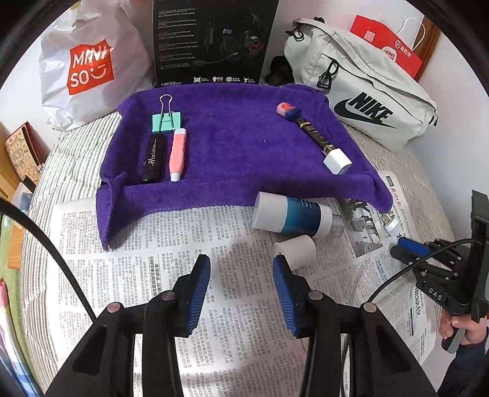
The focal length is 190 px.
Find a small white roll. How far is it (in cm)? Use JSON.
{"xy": [295, 249], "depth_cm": 16.1}
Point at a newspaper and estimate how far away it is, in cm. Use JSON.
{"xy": [153, 275], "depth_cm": 15.4}
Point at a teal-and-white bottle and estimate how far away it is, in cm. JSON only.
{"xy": [293, 217], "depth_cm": 16.5}
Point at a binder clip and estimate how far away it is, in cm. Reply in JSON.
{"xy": [167, 121], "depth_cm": 22.5}
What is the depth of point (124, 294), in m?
0.139
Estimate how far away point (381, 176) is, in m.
0.253
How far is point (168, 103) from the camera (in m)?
0.248
